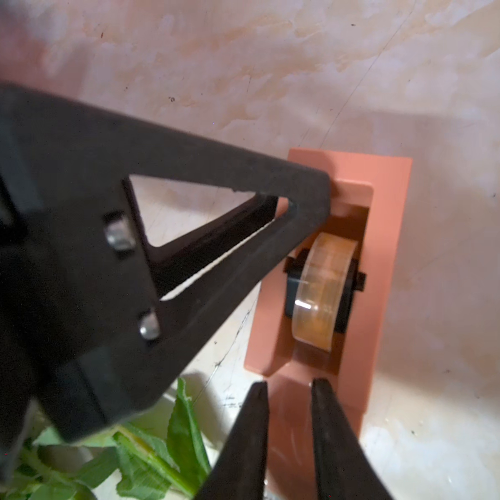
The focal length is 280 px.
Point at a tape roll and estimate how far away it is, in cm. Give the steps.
Position in the image: (318, 294)
Opposite edges: (298, 285), (341, 295)
Span in pixels = sqrt((341 - 298)^2 + (295 - 285)^2) = 44 px
Real span: about 1.6 cm
Depth = focal length * real span / span in pixels = 280 * 1.6 / 44 = 10.2 cm
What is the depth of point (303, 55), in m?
0.179
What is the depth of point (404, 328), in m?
0.142
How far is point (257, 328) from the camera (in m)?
0.112
